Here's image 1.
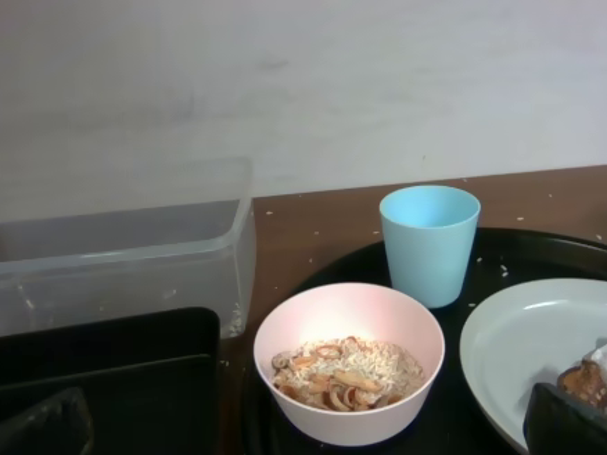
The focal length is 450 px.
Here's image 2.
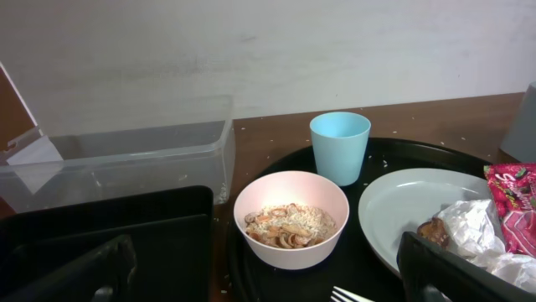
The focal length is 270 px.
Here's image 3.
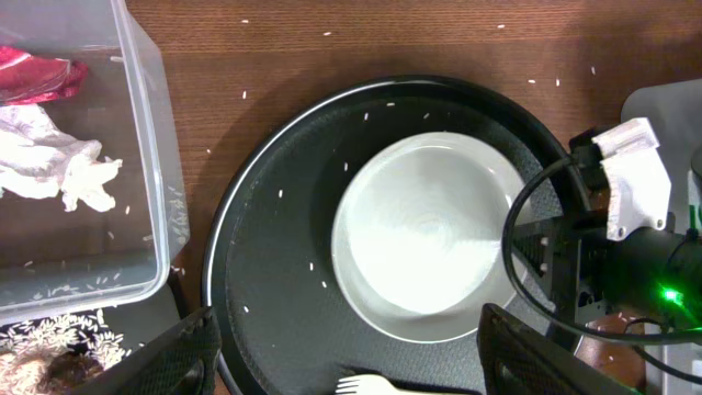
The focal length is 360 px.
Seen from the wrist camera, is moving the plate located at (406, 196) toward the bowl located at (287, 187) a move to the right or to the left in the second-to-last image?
left
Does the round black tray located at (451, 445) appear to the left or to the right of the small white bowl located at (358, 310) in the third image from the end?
right
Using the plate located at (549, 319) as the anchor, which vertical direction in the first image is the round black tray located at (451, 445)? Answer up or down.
down
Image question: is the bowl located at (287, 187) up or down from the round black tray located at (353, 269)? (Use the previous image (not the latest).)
up
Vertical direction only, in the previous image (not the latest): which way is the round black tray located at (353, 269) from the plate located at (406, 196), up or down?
down
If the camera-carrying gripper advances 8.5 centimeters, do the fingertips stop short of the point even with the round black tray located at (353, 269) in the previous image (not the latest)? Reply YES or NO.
YES.
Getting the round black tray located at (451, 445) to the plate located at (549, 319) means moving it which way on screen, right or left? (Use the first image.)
right
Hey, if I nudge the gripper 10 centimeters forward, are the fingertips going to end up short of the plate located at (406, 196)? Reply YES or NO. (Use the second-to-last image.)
YES.
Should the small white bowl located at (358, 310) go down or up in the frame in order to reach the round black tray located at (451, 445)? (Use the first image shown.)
down
